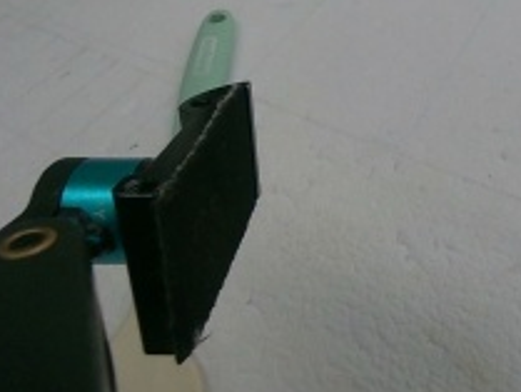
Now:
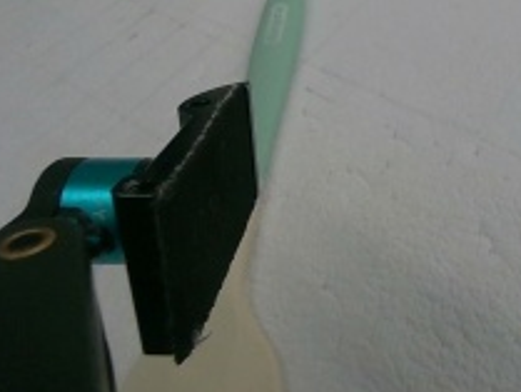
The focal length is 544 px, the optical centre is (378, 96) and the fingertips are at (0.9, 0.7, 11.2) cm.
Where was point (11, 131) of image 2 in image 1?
out of view
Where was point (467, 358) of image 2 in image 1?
[383, 358]
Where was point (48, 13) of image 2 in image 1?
out of view
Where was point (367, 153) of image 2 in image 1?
[292, 173]
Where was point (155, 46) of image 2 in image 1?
[88, 83]
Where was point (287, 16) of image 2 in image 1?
[217, 47]
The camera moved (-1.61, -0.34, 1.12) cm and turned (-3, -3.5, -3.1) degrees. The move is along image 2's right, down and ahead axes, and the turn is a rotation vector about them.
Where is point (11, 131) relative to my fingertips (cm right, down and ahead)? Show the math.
In image 1: out of view, so can't triangulate
Depth by eye ≈ 19.7 cm
Right of the camera = (x - centre x) × depth / focal length = (11 - 378) × 19.7 / 544 = -13.3 cm
Down from the camera = (y - centre y) × depth / focal length = (131 - 96) × 19.7 / 544 = 1.3 cm
From the fingertips = (right, down, depth) - fingertips = (-13.3, 1.3, 19.7) - (0.9, 0.7, 11.2) = (-14.2, 0.6, 8.5) cm
If I closed now, would that point be between the fingertips? no
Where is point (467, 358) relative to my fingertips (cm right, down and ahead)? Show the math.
In image 1: (383, 358)
Lens distortion: small
Without the rotation = (383, 358) rotated by (3, 3.5, 3.1) degrees = (403, 325)
Disparity in x = 403 - 467 = -64 px
Pixels from centre = 403 - 378 = 25 px
Depth = (focal length × move right - pixels from centre × move ahead) / disparity = (544 × (-1.61) - 25 × 1.12) / (-64) = (-875.84 - 28) / (-64) = -903.84 / (-64) = 14.1 cm
Right of the camera = (x - centre x) × depth / focal length = (467 - 378) × 14.1 / 544 = 2.3 cm
Down from the camera = (y - centre y) × depth / focal length = (358 - 96) × 14.1 / 544 = 6.8 cm
From the fingertips = (right, down, depth) - fingertips = (2.3, 6.8, 14.1) - (0.9, 0.7, 11.2) = (1.4, 6.1, 2.9) cm
If I closed now, would that point be between the fingertips? no
